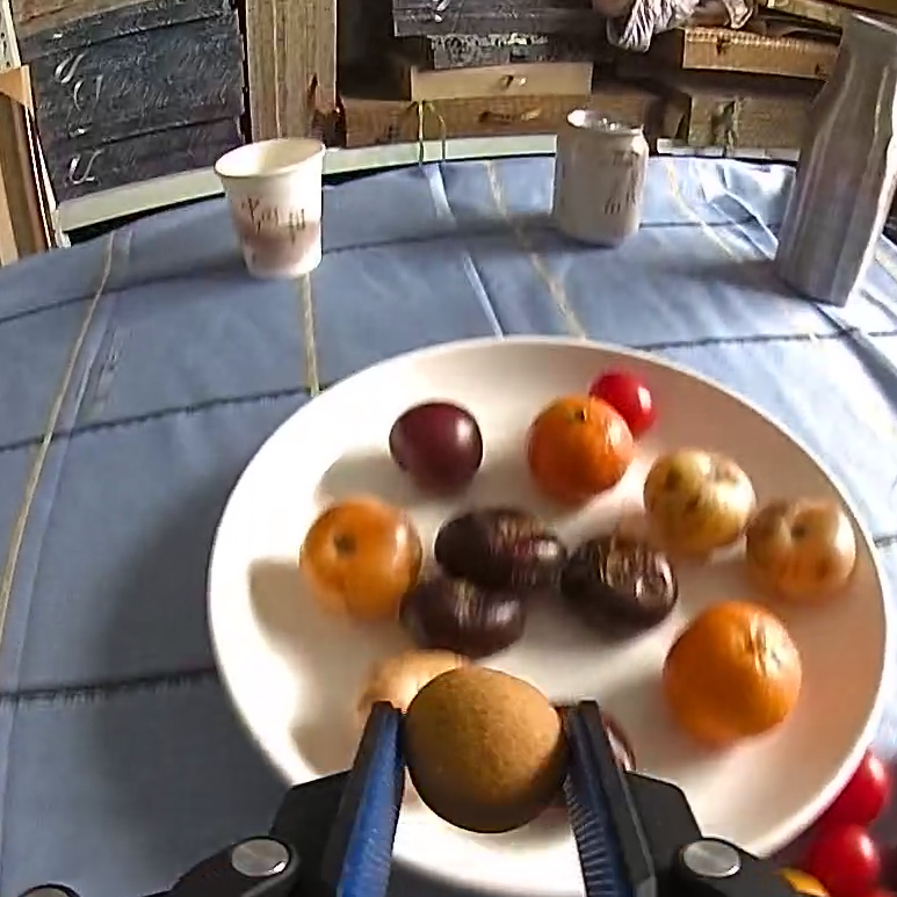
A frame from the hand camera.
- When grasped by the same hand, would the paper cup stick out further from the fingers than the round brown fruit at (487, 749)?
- yes
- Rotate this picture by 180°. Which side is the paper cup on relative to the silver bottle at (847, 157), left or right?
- right
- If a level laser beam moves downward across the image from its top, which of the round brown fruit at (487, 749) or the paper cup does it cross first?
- the paper cup
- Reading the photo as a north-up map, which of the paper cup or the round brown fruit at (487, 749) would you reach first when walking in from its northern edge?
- the paper cup
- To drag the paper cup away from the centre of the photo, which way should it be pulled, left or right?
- left
